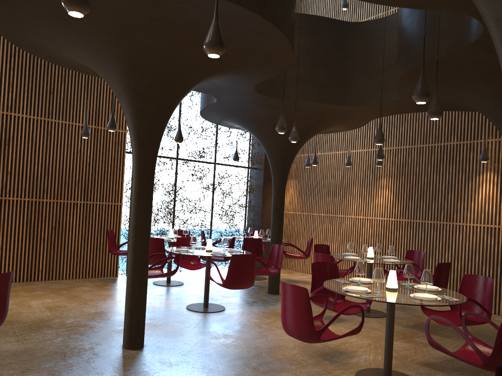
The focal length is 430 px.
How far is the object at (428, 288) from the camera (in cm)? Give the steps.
Edges: (413, 286), (441, 288)
Real size ≈ 35.6 cm
Apparent size = √((441 - 413)² + (288 - 286)²) = 28 px
Depth = focal length × real size / apparent size = 430 × 35.6 / 28 = 546.7 cm
